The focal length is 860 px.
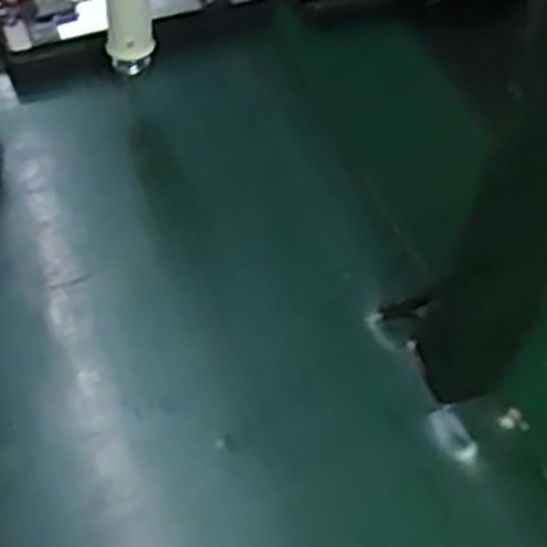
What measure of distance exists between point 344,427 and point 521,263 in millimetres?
147

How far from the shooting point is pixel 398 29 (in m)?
0.824

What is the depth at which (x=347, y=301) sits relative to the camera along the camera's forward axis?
599mm

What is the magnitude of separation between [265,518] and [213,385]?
89 millimetres

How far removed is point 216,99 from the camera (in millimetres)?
738

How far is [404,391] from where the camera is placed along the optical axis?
563 millimetres

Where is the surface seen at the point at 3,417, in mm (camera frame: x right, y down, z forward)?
(-164, 88, 513)

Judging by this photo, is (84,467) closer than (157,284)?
Yes

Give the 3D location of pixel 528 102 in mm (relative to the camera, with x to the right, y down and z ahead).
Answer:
(112, -76, 393)

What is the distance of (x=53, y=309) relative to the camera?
0.569m

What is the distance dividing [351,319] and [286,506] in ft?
0.456

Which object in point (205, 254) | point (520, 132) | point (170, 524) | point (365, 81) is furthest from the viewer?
point (365, 81)

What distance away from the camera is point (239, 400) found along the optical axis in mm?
544

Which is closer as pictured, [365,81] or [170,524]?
[170,524]

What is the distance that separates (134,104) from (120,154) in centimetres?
6.2

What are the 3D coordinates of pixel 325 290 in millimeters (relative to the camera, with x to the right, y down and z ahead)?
(35, 12, 602)

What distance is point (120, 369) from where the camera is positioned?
54.6 centimetres

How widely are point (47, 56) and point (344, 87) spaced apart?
10.78 inches

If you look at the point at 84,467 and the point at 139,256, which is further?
the point at 139,256

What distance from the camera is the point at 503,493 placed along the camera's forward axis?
20.77 inches

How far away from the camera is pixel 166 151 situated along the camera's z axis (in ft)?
2.255

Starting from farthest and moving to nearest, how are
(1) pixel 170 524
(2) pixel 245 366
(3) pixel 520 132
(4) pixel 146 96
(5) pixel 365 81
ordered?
(5) pixel 365 81 → (4) pixel 146 96 → (2) pixel 245 366 → (1) pixel 170 524 → (3) pixel 520 132

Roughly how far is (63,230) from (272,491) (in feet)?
0.790
